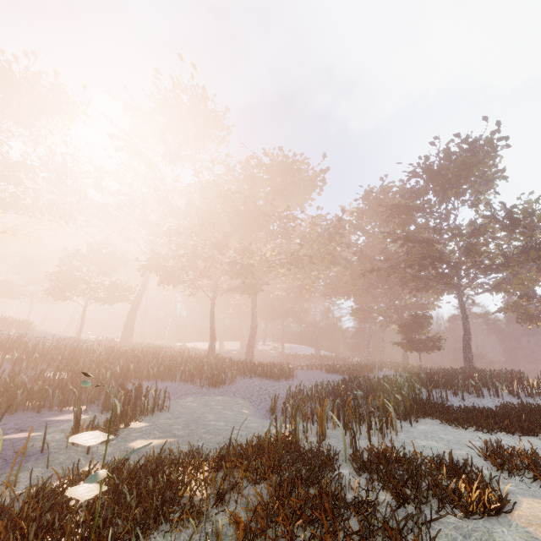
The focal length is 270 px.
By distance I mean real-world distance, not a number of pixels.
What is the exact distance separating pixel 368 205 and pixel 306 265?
18.2 metres

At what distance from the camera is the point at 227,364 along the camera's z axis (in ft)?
90.0

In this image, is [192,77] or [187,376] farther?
[192,77]

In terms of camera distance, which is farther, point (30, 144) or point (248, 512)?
point (30, 144)

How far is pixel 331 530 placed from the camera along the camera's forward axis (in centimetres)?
404

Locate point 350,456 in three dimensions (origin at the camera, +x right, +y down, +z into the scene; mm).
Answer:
(1858, 4336, 6293)

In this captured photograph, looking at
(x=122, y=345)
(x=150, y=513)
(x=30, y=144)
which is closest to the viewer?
(x=150, y=513)

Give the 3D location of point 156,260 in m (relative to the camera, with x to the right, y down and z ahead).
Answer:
(-13.49, -1.15, 32.09)

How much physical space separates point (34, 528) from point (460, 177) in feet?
124

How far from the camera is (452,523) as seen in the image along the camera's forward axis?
4.21 m

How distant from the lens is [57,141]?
31562 millimetres

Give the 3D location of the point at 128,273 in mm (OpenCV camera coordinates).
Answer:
(-25321, 529, 48375)

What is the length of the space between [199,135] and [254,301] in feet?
88.2

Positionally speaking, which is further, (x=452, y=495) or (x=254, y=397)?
(x=254, y=397)

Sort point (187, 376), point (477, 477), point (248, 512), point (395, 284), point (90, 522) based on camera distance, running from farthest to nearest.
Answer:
1. point (395, 284)
2. point (187, 376)
3. point (477, 477)
4. point (248, 512)
5. point (90, 522)

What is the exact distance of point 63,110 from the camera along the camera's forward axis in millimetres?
29641

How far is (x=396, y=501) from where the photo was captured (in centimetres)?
466

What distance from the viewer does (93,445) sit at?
737 cm

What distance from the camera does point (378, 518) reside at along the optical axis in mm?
4180

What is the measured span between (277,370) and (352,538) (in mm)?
21693

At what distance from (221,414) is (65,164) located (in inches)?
1080

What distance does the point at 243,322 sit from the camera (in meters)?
67.4

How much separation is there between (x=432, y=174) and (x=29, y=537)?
38904 millimetres
